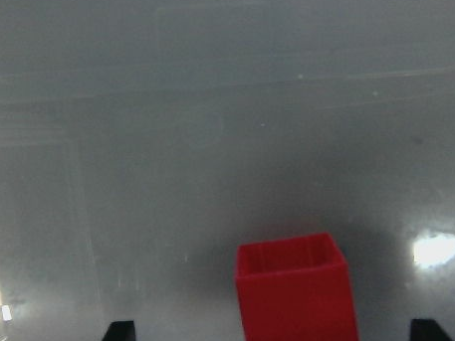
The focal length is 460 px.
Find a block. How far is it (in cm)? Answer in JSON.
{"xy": [296, 319], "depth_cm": 12.4}
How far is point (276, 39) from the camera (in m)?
0.154
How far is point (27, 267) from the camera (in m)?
0.164
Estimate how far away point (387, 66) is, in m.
0.155
